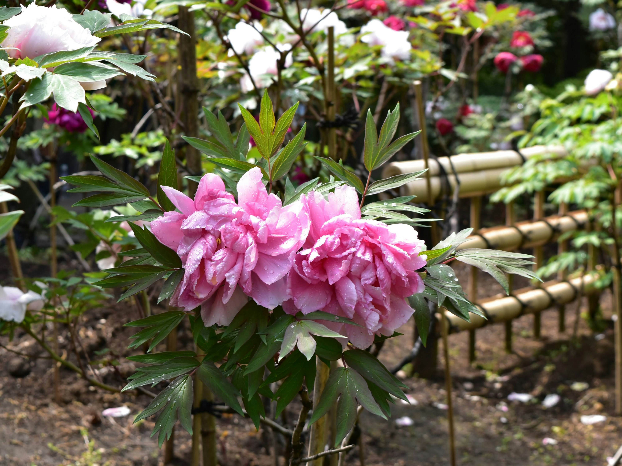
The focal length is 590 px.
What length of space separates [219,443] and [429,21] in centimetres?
172

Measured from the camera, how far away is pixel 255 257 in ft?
1.75

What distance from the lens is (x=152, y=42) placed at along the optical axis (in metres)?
2.10

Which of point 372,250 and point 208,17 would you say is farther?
point 208,17

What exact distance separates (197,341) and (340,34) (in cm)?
114

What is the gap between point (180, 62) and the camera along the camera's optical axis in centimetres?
132

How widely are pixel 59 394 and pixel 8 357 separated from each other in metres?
0.41

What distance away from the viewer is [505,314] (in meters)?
2.60

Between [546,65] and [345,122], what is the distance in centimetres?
741

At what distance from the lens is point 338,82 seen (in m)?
1.67

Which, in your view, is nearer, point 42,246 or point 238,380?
point 238,380

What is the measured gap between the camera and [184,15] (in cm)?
130

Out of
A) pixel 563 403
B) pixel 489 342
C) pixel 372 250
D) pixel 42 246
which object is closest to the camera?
pixel 372 250

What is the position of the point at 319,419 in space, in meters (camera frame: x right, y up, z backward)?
(0.01, -0.25, -0.78)

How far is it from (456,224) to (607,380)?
1539mm

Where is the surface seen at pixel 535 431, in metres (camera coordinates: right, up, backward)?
(0.84, -0.75, -2.22)

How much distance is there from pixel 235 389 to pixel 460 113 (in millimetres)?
4677

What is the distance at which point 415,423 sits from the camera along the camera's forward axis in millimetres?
2189

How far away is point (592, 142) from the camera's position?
7.22ft

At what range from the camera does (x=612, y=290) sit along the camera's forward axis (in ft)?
9.30

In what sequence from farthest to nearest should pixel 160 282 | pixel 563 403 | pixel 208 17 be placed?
1. pixel 563 403
2. pixel 160 282
3. pixel 208 17

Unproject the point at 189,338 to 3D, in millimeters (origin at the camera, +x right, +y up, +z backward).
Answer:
(-501, -433, -2429)

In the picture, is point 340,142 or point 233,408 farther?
point 340,142
